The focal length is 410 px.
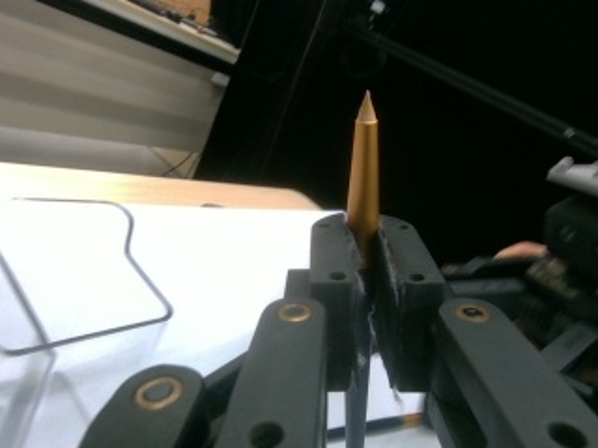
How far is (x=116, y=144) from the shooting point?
6.239 feet

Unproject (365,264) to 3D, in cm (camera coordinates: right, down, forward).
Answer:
(1.7, 1.0, 10.2)

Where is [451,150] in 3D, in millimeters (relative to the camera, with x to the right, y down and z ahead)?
(491, -237, 1277)

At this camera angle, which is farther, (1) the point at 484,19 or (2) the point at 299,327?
(1) the point at 484,19

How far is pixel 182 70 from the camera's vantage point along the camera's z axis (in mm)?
1702

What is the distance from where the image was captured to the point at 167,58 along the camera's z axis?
1620mm

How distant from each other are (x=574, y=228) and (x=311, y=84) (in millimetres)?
1484

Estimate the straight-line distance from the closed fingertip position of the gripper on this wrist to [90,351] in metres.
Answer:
0.20

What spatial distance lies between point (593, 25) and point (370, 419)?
1.29 m

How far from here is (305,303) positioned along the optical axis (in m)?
0.07

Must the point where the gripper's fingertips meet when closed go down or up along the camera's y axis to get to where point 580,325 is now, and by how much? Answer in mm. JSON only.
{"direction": "down", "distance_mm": 38}

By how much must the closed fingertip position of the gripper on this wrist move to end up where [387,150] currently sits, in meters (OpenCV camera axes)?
(0.300, -0.269, 1.310)

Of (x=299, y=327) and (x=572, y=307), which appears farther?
(x=572, y=307)

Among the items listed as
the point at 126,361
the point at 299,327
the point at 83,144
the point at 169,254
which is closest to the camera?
the point at 299,327

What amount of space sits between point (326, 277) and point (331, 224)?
1.14 inches

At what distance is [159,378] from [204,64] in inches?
51.50

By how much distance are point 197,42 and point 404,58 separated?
2.628 feet

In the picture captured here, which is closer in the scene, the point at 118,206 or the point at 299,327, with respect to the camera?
the point at 299,327

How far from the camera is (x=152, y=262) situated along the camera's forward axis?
336 mm

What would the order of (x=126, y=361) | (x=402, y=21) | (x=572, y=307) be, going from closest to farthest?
(x=572, y=307) < (x=126, y=361) < (x=402, y=21)

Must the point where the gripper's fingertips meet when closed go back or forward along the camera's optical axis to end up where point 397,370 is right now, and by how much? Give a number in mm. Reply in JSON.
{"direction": "back", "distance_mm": 35}

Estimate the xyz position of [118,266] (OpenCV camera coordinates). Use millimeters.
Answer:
(-135, 32, 312)

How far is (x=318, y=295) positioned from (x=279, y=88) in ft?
5.05

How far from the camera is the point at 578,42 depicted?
1.08m

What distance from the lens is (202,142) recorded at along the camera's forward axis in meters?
2.04

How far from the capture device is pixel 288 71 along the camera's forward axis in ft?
4.93

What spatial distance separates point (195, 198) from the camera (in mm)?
529
